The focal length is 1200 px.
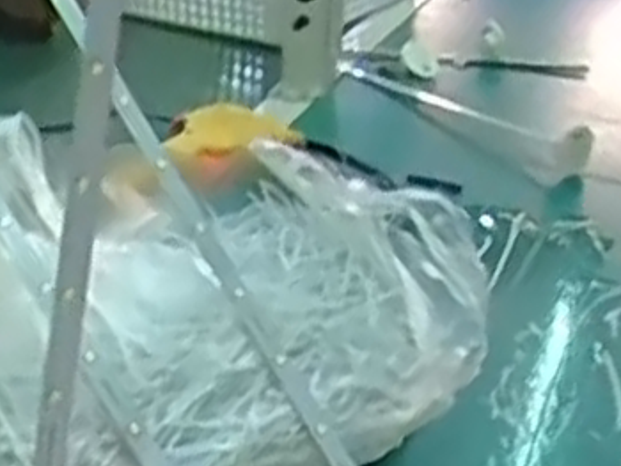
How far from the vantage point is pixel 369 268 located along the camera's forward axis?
0.573 m

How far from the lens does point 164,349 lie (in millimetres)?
492

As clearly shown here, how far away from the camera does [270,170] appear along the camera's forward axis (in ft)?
1.983

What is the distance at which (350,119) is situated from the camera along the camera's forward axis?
3.949 feet

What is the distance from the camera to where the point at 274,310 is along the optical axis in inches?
20.45

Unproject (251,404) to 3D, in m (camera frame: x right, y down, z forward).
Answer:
(-0.024, 0.070, 0.487)

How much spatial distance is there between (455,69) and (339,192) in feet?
1.959

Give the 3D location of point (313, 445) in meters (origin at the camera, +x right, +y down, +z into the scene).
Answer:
(0.001, 0.087, 0.488)

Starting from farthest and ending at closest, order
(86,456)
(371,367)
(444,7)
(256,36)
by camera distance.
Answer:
(444,7) > (256,36) > (371,367) > (86,456)

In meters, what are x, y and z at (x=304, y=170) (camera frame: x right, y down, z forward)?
(-0.003, -0.031, 0.596)

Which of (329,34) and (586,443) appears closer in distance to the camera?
(586,443)

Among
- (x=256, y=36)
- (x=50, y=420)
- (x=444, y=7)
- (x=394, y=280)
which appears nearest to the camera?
(x=50, y=420)

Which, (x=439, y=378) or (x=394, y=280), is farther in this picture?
(x=394, y=280)

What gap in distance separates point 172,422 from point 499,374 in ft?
0.786

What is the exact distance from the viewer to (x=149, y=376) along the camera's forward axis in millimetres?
477

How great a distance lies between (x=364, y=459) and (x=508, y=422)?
0.438 feet

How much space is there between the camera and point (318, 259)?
57.9 centimetres

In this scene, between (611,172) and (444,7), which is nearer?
(611,172)

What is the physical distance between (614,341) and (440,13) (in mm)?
874

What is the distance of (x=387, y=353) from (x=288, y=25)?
63.1 cm

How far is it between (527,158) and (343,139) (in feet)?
0.867

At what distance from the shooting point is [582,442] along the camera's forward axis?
0.593 m

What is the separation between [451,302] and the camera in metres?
0.584
